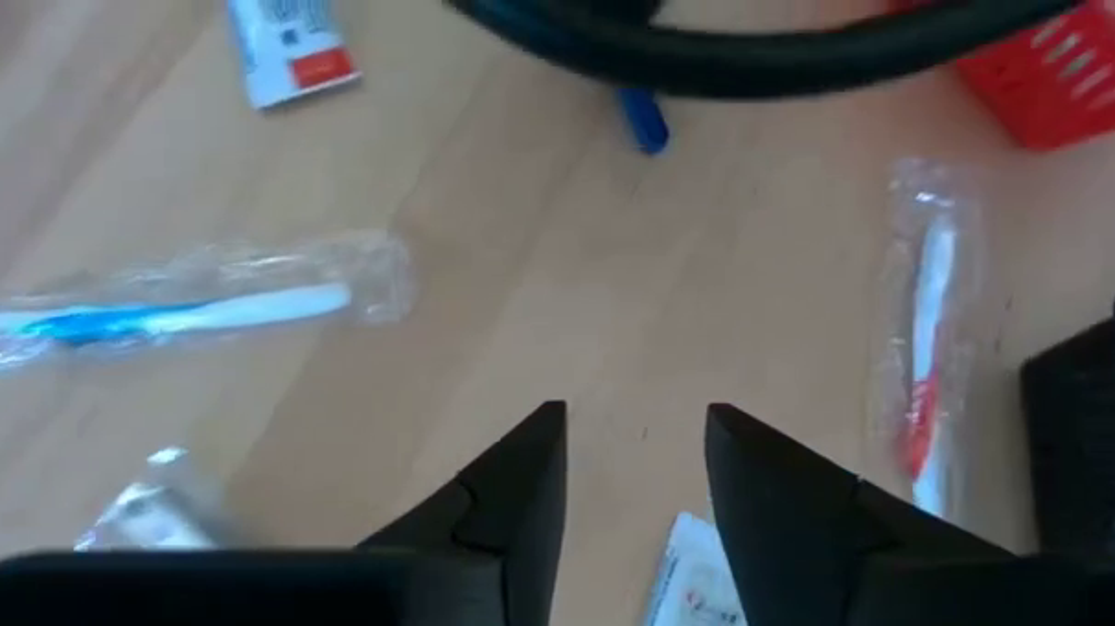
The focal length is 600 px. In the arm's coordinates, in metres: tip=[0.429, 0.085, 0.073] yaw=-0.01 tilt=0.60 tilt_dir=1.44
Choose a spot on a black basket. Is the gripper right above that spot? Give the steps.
Black basket: pixel (1101, 380)
Spot straight below the gripper: (597, 446)
Gap right in the picture ≈ 0.139 m
Gap up in the picture ≈ 0.017 m
Picture right, in the arm's axes = (cos(yaw), sin(yaw)) = (cos(-0.01), sin(-0.01)) = (1.000, -0.010)
Picture up, in the arm's axes = (-sin(yaw), cos(yaw)) = (0.010, 1.000)
Move = gap right × picture right + gap up × picture up = 0.139 × (1.000, -0.010) + 0.017 × (0.010, 1.000) = (0.139, 0.016) m
Target = tip + move = (0.429, 0.085) + (0.139, 0.016) = (0.568, 0.101) m
Length of the move = √(0.139² + 0.016²) = 0.140 m
Lined up (within 0.02 m)? 0.140 ≥ 0.02, so no
